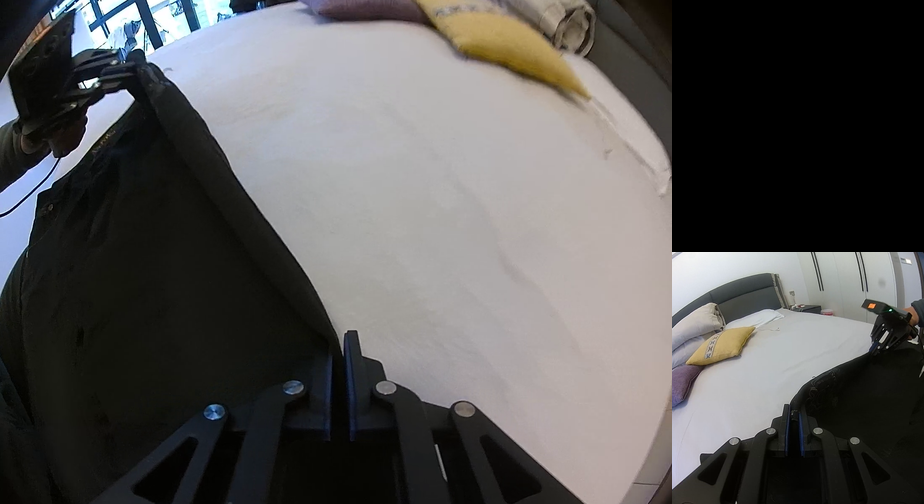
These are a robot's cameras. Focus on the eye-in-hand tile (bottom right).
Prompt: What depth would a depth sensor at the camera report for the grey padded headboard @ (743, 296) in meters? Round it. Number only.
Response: 1.3

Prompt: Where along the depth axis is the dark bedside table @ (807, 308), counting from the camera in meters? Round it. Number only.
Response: 1.7

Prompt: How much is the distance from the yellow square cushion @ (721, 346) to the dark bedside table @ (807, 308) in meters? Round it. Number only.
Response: 1.6

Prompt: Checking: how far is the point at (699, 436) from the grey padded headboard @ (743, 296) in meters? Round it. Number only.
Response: 1.7

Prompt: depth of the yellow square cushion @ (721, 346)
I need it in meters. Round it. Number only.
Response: 0.6

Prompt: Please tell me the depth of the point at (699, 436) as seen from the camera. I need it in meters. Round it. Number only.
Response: 0.3

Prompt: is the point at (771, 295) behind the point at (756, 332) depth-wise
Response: Yes.

